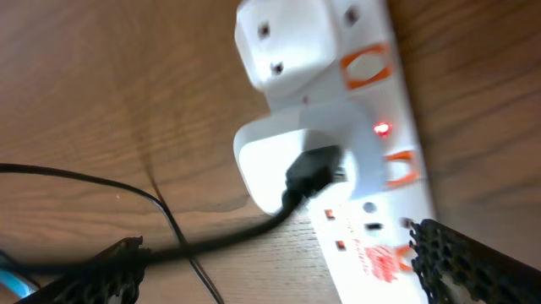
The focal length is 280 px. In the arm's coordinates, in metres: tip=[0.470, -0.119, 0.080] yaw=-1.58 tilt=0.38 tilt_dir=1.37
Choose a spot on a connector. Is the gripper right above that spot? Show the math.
Connector: pixel (310, 172)
Going straight down, the gripper lands at: (321, 157)
Error right in the image ≈ 0.012 m, after correcting for the viewing angle (in raw pixels, the point is left of the landing spot)
Error up in the image ≈ 0.028 m, after correcting for the viewing angle (in raw pixels, the point is below the landing spot)
Image right, in the arm's axes = (cos(yaw), sin(yaw)) = (cos(-1.58), sin(-1.58)) = (-0.009, -1.000)
Image up, in the arm's axes = (-sin(yaw), cos(yaw)) = (1.000, -0.009)
Move = error right · image right + error up · image up = 0.012 · (-0.009, -1.000) + 0.028 · (1.000, -0.009) = (0.028, -0.012) m
Goal = tip + move = (0.470, -0.119) + (0.028, -0.012) = (0.498, -0.131) m
Length of the move = √(0.028² + (-0.012)²) = 0.030 m
Lined up (within 0.02 m)? 0.030 ≥ 0.02, so no
